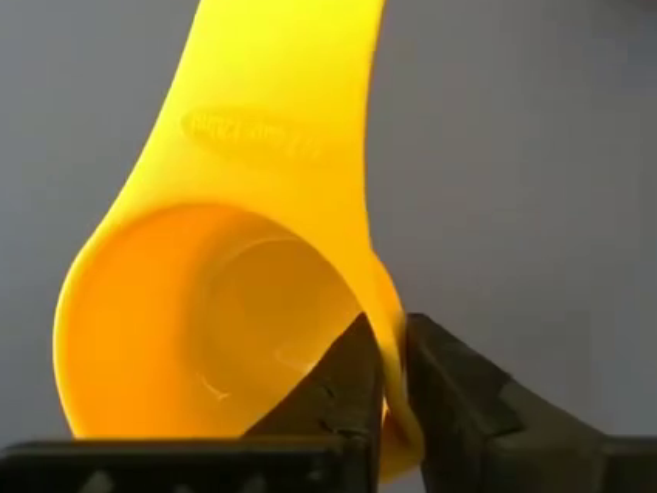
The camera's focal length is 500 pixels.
am i right that point [441, 87] is further from camera than point [354, 342]
(yes/no) -> yes
is point [515, 376] behind point [209, 218] depth-wise
(yes/no) -> yes
Figure out whether point [589, 85] or point [360, 238] is nearer the camera. Reply in plain English. -> The nearer one is point [360, 238].
Along the viewing direction, how far away is point [367, 351]? Reply in plain English. -> About 8.4 centimetres from the camera.
If you measured straight from point [354, 342] to point [515, 376] with a ruler, what would you get? Reply in plain English. -> Roughly 12.2 centimetres.
